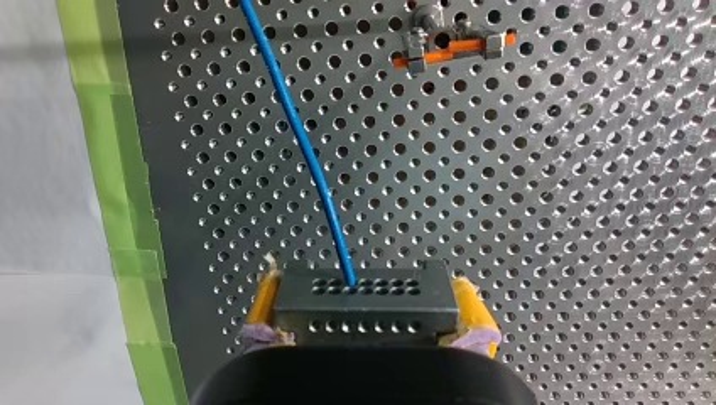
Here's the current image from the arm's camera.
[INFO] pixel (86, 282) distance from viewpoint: 16.5 inches
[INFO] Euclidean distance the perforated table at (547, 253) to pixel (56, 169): 14.5 inches
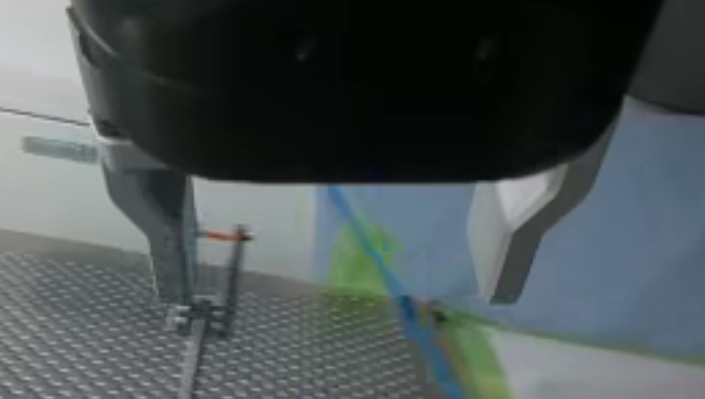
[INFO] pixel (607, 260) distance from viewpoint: 43.1 inches
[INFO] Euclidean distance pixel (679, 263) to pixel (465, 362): 18.2 inches
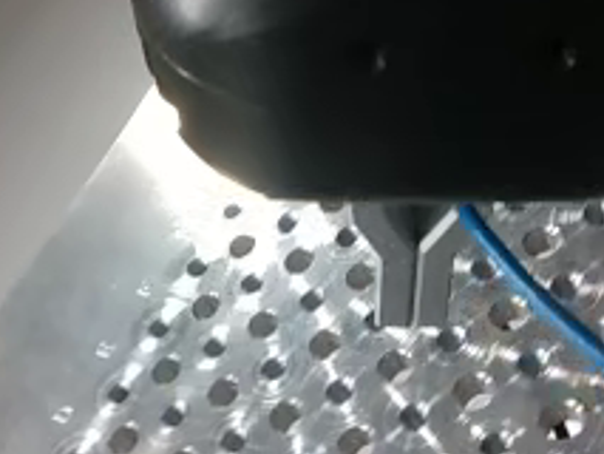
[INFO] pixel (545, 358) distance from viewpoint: 7.2 inches
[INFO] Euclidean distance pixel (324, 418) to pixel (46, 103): 59.8 inches
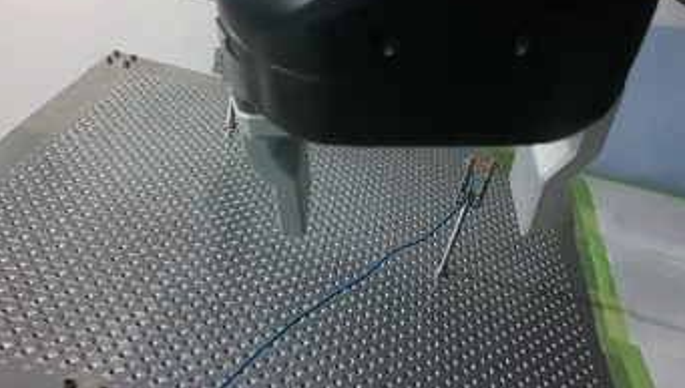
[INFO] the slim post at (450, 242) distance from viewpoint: 29.2 inches
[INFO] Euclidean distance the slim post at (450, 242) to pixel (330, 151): 11.5 inches
